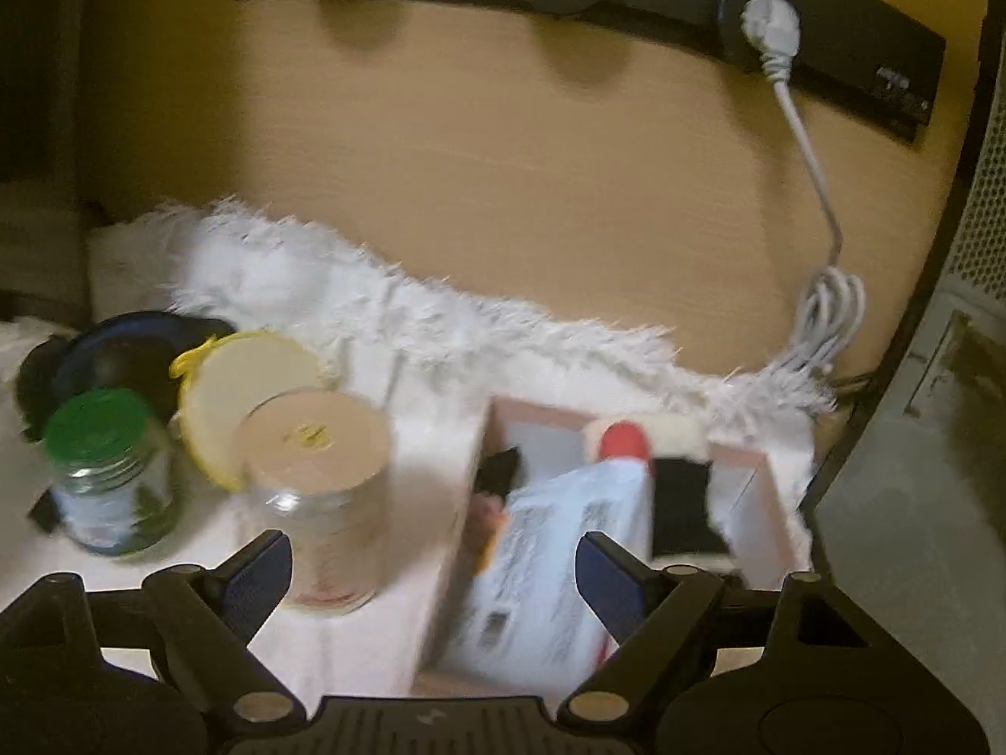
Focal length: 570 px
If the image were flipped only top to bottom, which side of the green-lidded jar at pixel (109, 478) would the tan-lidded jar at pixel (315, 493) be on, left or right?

Right

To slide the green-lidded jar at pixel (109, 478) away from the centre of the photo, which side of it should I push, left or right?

Right

